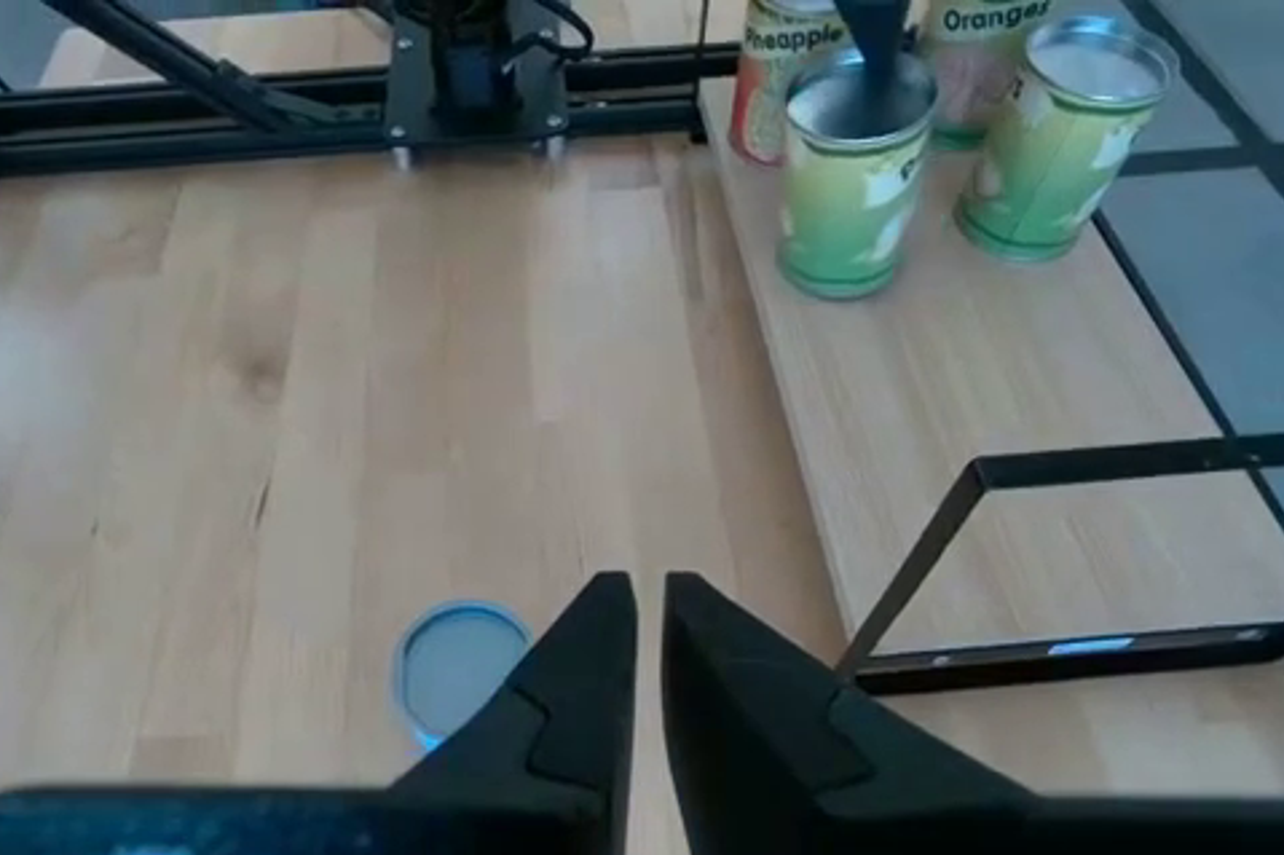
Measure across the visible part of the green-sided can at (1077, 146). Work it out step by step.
Real span ≈ 6.2 cm
Edge pixels: (1010, 106), (1116, 170)
Span in pixels = √((1116 − 1010)² + (170 − 106)²) = 124 px
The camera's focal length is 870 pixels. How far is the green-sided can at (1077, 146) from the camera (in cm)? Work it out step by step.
Distance from the camera = focal length × real span / span in pixels = 870 × 6.2 / 124 = 43.5 cm
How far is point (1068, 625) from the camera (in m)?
0.36
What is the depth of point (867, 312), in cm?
45.7
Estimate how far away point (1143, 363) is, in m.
0.43
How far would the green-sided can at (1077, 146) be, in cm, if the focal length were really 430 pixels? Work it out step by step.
Distance from the camera = focal length × real span / span in pixels = 430 × 6.2 / 124 = 21.5 cm
